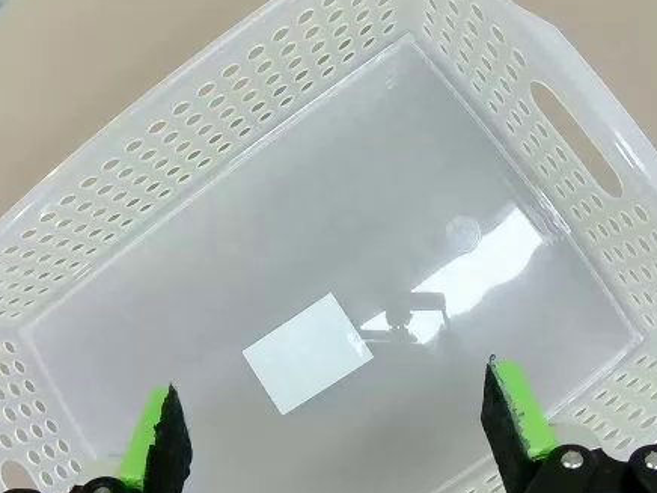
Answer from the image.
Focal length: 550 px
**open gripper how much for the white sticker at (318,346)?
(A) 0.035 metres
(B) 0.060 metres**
A

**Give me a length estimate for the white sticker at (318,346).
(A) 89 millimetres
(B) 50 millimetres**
B

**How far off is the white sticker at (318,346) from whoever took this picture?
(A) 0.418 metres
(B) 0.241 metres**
B

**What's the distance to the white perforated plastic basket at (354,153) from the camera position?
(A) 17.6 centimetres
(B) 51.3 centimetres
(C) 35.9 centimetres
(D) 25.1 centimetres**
D

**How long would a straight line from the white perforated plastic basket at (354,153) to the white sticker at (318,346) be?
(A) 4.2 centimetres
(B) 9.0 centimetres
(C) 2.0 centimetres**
B

